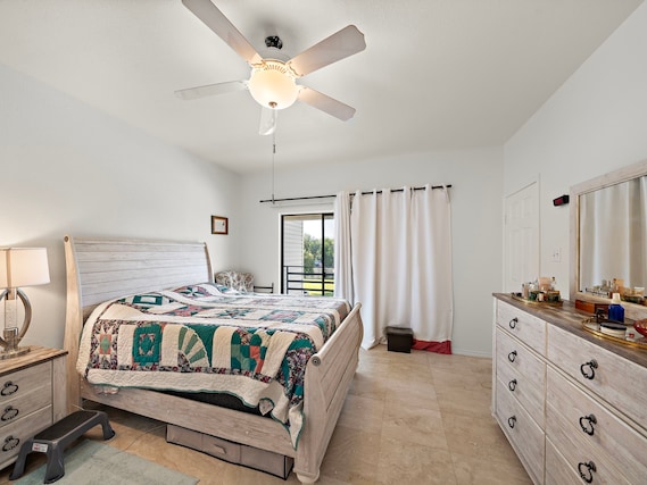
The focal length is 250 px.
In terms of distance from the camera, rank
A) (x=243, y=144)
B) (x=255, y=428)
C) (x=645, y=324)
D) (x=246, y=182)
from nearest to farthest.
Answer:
(x=645, y=324) < (x=255, y=428) < (x=243, y=144) < (x=246, y=182)

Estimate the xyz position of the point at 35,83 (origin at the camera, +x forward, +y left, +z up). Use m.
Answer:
(2.02, 2.26, 1.25)

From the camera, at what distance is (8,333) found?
1.74 meters

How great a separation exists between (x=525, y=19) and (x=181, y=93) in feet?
6.81

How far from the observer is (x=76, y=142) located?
2.28 meters

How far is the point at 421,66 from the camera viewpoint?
1.76m

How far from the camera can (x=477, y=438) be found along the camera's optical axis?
1.79 metres

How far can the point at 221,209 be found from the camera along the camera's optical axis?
12.9 ft

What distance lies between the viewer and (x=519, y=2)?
1291mm

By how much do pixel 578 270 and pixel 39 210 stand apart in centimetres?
402

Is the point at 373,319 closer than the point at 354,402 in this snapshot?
No

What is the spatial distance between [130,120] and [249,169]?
5.59ft

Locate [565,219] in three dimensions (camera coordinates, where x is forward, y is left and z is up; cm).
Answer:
(188, -184, 17)

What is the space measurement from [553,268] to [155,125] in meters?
4.00

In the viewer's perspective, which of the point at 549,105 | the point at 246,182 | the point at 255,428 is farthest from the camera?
the point at 246,182

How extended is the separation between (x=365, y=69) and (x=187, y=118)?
72.1 inches

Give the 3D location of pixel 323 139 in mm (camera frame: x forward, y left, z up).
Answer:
(2997, -1, 1232)

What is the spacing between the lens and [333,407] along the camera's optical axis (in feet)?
5.71

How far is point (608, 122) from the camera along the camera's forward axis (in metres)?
1.48

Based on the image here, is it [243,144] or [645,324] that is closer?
[645,324]

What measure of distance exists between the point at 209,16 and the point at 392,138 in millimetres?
2275

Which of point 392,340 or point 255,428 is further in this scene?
point 392,340

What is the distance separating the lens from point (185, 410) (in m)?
1.73
